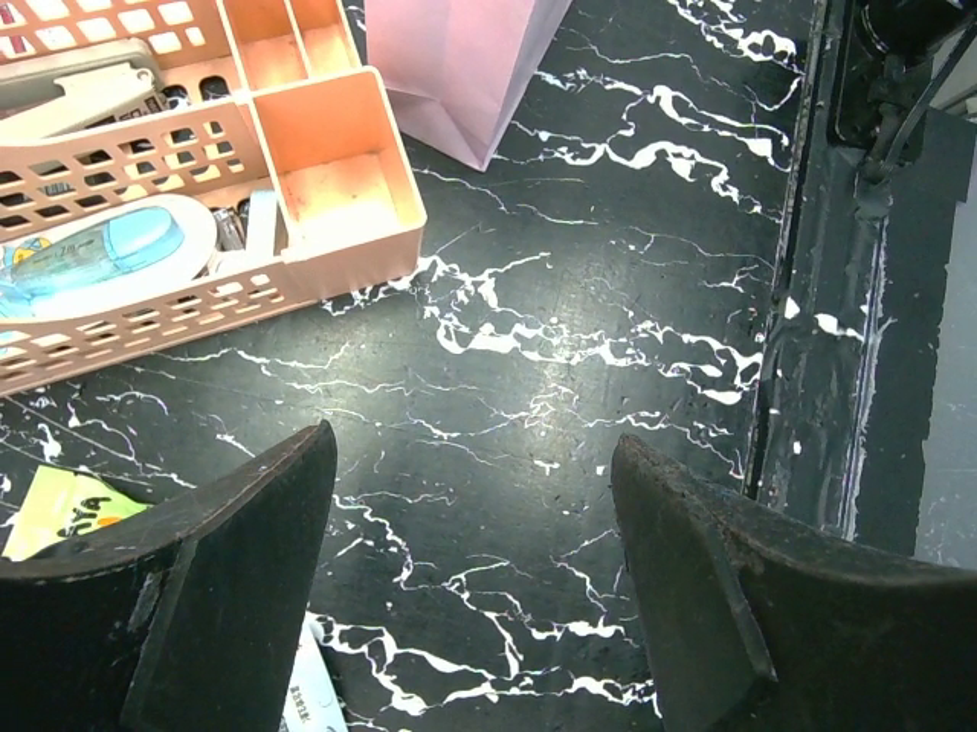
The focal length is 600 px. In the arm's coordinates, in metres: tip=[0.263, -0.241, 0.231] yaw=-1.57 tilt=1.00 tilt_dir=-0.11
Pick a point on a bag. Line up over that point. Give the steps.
Bag: at (455, 61)
Going straight down, the gripper lands at: (415, 445)
Gap right in the picture ≈ 0.011 m
Gap up in the picture ≈ 0.189 m
Picture right, in the arm's axes = (cos(yaw), sin(yaw)) = (cos(-1.57), sin(-1.57)) = (0.001, -1.000)
Picture up, in the arm's axes = (-sin(yaw), cos(yaw)) = (1.000, 0.001)
Move = gap right · picture right + gap up · picture up = 0.011 · (0.001, -1.000) + 0.189 · (1.000, 0.001) = (0.189, -0.011) m
Target = tip + move = (0.263, -0.241) + (0.189, -0.011) = (0.452, -0.252) m
Length of the move = √(0.189² + (-0.011)²) = 0.189 m
Lined up before the move (within 0.02 m)? 0.189 ≥ 0.02, so no
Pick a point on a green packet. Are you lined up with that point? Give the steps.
Green packet: at (66, 504)
Going straight down, the gripper lands at: (415, 445)
Gap right in the picture ≈ -0.187 m
Gap up in the picture ≈ -0.033 m
Picture right, in the arm's axes = (cos(yaw), sin(yaw)) = (cos(-1.57), sin(-1.57)) = (0.001, -1.000)
Picture up, in the arm's axes = (-sin(yaw), cos(yaw)) = (1.000, 0.001)
Move = gap right · picture right + gap up · picture up = -0.187 · (0.001, -1.000) + (-0.033) · (1.000, 0.001) = (-0.033, 0.187) m
Target = tip + move = (0.263, -0.241) + (-0.033, 0.187) = (0.230, -0.054) m
Length of the move = √((-0.033)² + 0.187²) = 0.190 m
Lined up (within 0.02 m)? 0.190 ≥ 0.02, so no
